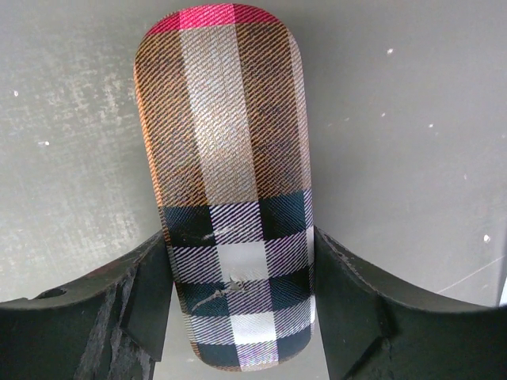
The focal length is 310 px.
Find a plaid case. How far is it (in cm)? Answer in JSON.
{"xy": [219, 70], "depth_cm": 10.1}
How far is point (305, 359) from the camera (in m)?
0.19
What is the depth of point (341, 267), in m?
0.10
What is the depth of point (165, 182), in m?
0.11
